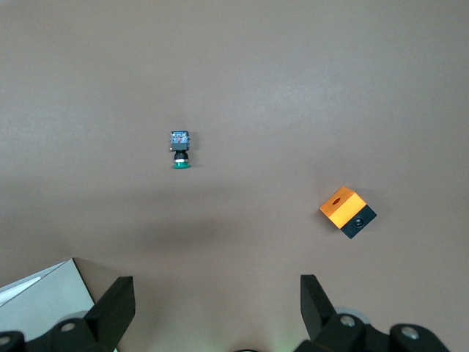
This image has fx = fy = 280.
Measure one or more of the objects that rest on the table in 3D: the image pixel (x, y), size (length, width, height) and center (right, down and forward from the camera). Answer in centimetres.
1. orange and black block: [346, 210]; [7.4, 7.1, 7.6]; [23.0, 7.0, 58.8] cm

